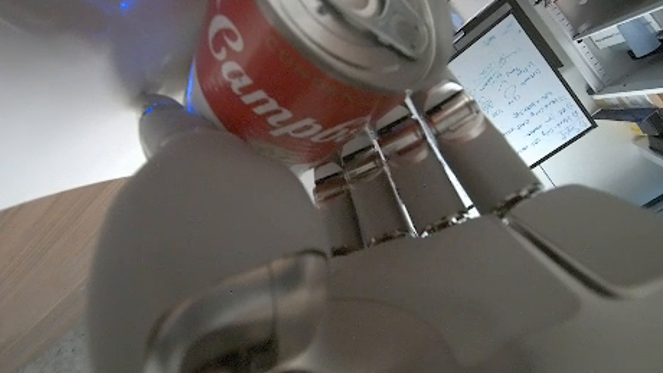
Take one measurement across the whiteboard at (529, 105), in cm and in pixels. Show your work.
Physical size: about 78.2 cm
Endpoints: (478, 38), (561, 147)
Apparent size = sqrt((561 - 478)^2 + (147 - 38)^2) = 137 px
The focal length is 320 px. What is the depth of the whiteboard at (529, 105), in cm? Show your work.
Depth = focal length * physical size / apparent size = 320 * 78.2 / 137 = 182.7 cm
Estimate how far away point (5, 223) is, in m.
0.171
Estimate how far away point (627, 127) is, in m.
2.033
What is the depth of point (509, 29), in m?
1.901
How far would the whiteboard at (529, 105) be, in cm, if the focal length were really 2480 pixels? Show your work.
Depth = focal length * physical size / apparent size = 2480 * 78.2 / 137 = 1415.6 cm
